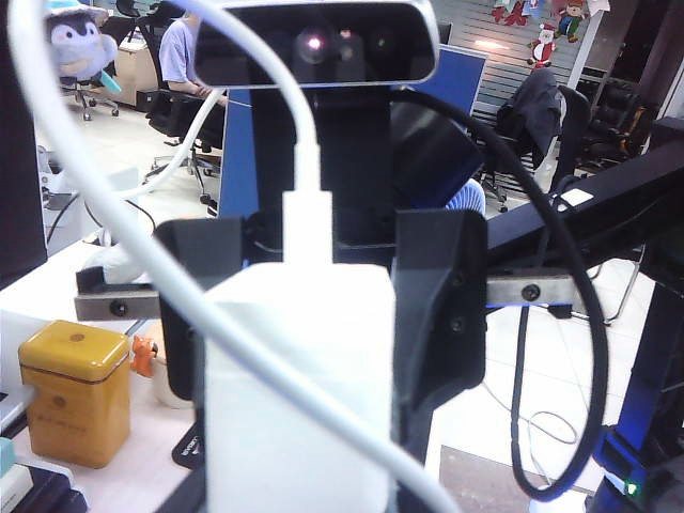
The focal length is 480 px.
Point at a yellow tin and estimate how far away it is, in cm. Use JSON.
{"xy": [72, 362], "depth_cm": 45.1}
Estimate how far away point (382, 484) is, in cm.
8.2
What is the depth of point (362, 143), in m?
0.175
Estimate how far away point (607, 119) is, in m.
4.137
